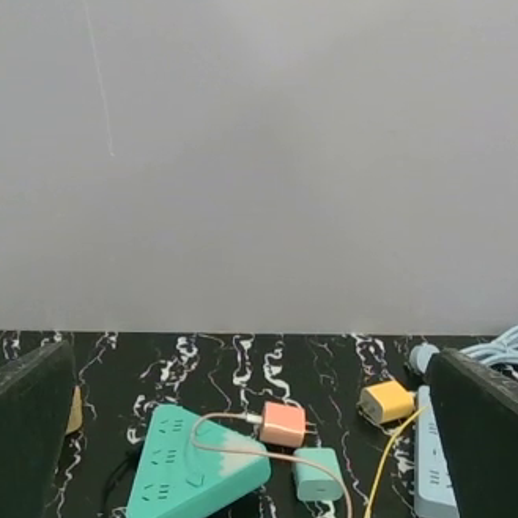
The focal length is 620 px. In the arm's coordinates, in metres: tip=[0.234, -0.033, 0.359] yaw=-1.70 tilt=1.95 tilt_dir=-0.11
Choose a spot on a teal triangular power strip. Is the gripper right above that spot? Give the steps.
Teal triangular power strip: pixel (183, 484)
Spot straight below the gripper: below the image
Offset right in the image ≈ -0.040 m
Offset up in the image ≈ 0.262 m
Image right, in the arm's axes = (cos(yaw), sin(yaw)) = (cos(-1.70), sin(-1.70)) = (-0.129, -0.992)
Image up, in the arm's axes = (-sin(yaw), cos(yaw)) = (0.992, -0.129)
Move = offset right · image right + offset up · image up = -0.040 · (-0.129, -0.992) + 0.262 · (0.992, -0.129) = (0.265, 0.006) m
Goal = tip + move = (0.234, -0.033) + (0.265, 0.006) = (0.499, -0.027) m
Length of the move = √(0.265² + 0.006²) = 0.265 m
Lined up (within 0.02 m)? 0.265 ≥ 0.02, so no
